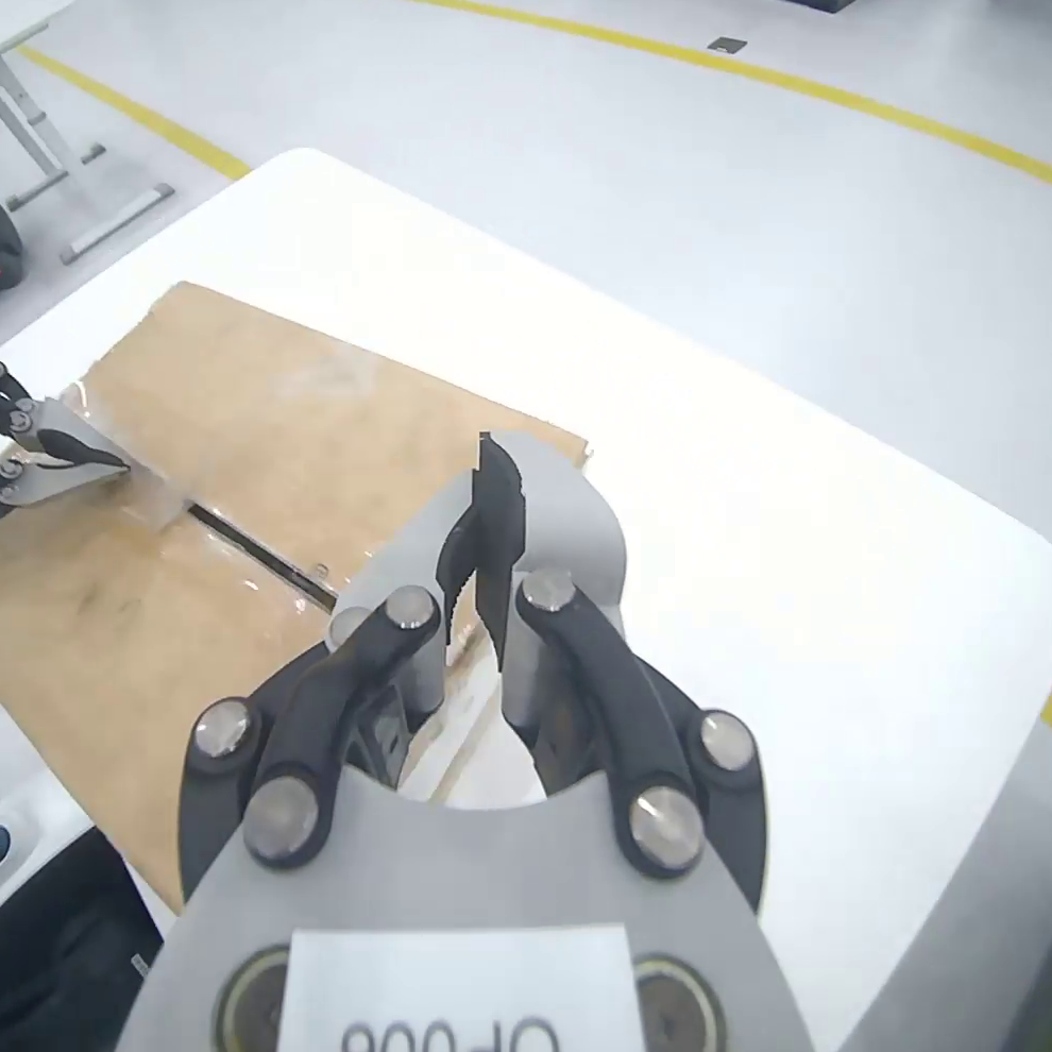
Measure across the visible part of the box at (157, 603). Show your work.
Real size ≈ 24.2 cm
Edges: (33, 743), (380, 356)
Size in the image = √((380 − 33)² + (743 − 356)²) = 520 px
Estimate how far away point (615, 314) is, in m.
0.480
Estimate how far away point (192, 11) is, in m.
2.834
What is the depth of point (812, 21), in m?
1.893
